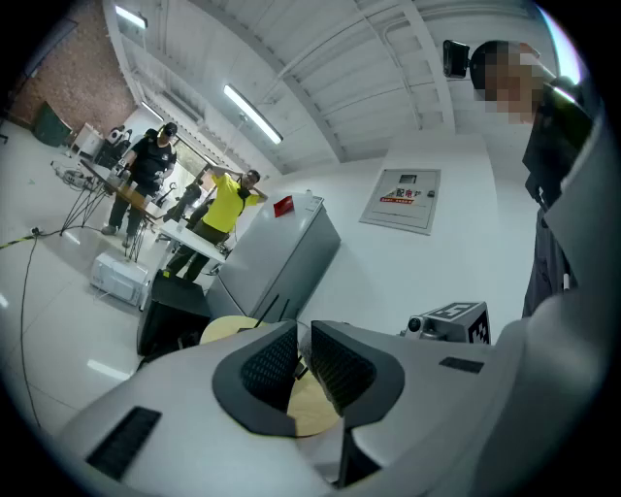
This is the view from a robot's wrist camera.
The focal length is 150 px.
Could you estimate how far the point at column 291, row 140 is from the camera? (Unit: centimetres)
234 cm or so.
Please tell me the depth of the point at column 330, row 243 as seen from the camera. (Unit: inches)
Roughly 44 in.
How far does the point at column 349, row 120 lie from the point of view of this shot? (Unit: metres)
The point at column 349, row 120 sits about 1.57 m away.
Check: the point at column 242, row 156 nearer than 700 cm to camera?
yep
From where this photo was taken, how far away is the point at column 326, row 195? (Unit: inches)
Close to 67 in.
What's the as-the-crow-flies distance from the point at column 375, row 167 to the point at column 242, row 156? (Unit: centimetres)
That's roughly 358 cm.
